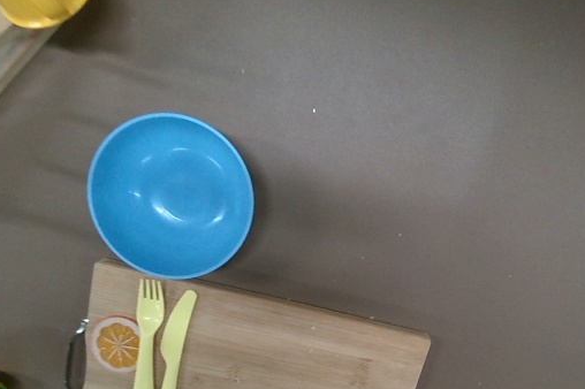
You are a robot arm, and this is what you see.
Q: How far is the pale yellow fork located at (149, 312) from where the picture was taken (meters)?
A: 0.421 m
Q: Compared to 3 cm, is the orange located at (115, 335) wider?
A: yes
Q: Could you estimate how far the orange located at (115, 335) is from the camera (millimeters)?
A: 431 mm
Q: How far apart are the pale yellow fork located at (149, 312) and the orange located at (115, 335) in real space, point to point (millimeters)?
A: 44 mm
